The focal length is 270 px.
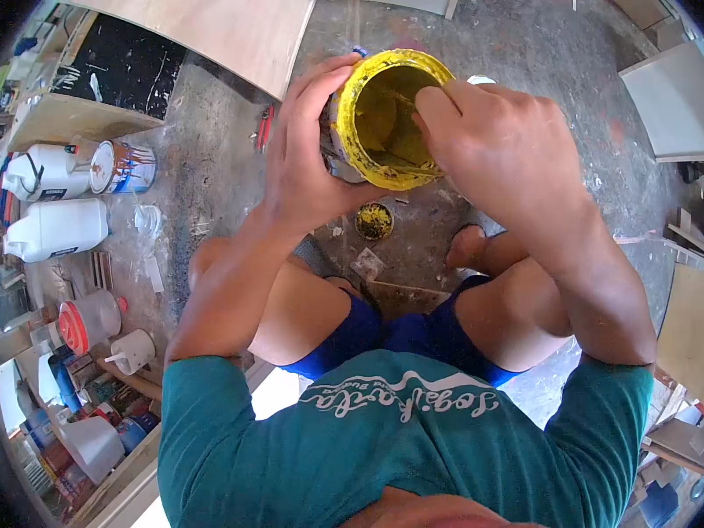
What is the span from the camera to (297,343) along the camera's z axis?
41.9 centimetres

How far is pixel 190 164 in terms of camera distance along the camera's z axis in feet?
1.62

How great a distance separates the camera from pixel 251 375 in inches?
24.90

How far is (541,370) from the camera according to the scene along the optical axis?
0.73m

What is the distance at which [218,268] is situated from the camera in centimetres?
27.6

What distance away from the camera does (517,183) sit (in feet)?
0.41

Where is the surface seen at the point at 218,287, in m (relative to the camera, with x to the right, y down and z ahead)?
(-0.151, 0.025, 0.278)

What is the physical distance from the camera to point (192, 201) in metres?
0.53

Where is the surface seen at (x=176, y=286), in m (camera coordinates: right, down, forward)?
(-0.388, 0.047, 0.507)

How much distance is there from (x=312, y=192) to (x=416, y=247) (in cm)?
54.7

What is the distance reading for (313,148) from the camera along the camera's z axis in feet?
0.57

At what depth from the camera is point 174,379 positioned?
246 millimetres

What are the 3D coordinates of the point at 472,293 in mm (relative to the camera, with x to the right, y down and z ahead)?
(201, 49, 421)
